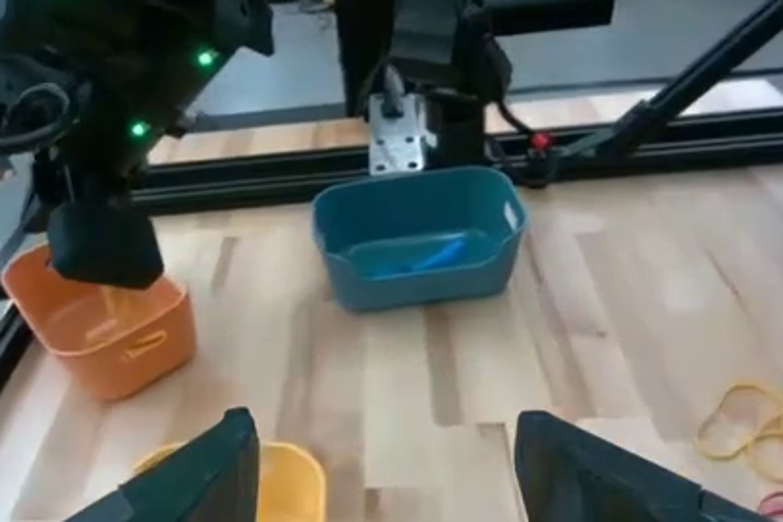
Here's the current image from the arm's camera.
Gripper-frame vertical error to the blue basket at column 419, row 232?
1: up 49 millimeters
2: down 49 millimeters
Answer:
2: down 49 millimeters
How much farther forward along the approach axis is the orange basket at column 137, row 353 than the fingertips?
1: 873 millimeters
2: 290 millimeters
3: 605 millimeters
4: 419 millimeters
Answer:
2: 290 millimeters
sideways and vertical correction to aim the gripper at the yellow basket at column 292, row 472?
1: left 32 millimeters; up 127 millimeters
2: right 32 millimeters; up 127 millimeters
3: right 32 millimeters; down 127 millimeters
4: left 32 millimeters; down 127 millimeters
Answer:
4: left 32 millimeters; down 127 millimeters
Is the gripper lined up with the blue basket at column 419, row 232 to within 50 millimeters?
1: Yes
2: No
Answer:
2: No
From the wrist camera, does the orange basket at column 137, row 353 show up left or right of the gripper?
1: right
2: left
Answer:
2: left
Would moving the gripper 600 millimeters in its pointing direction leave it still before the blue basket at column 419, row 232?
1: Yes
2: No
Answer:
2: No
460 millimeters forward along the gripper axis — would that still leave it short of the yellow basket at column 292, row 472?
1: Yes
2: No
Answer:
2: No
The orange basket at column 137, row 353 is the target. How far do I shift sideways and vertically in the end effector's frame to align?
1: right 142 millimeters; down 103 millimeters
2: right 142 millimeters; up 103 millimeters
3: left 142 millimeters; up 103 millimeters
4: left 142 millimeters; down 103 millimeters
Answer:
4: left 142 millimeters; down 103 millimeters
